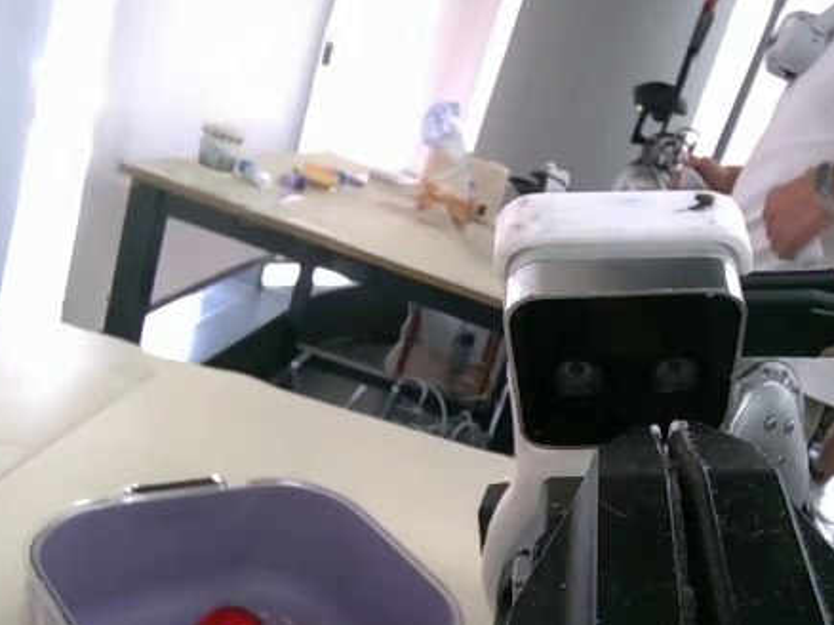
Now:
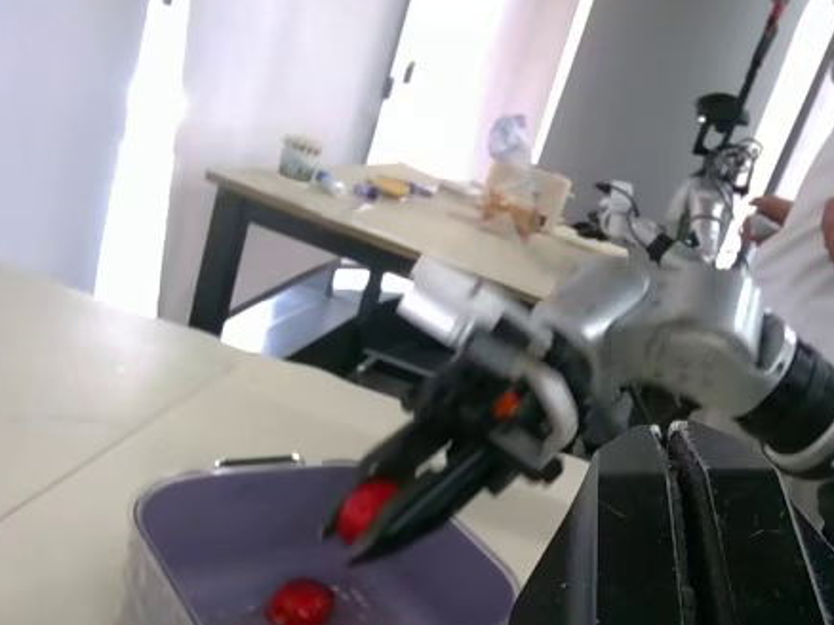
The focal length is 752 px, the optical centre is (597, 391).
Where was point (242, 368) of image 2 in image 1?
[158, 377]
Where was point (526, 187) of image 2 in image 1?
[461, 176]
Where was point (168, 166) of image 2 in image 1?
[84, 159]
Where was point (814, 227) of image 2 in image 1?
[755, 217]
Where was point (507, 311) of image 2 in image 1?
moved
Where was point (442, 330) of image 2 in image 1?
moved
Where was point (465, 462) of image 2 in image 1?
moved
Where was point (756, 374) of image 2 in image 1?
moved
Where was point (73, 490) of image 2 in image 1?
out of view
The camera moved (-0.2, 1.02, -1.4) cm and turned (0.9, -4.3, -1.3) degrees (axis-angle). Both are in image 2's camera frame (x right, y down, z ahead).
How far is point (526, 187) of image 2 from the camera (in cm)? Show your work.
Match in image 1: (461, 176)
Lens distortion: small
Without the rotation = (461, 176) rotated by (-0.9, 4.3, 1.3) degrees = (524, 189)
Shift in x = 524 - 526 = -2 px, too small to triangulate
Estimated depth: about 165.8 cm
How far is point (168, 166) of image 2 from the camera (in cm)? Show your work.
Match in image 1: (84, 159)
Lens distortion: too large to triangulate
Estimated depth: about 119.9 cm
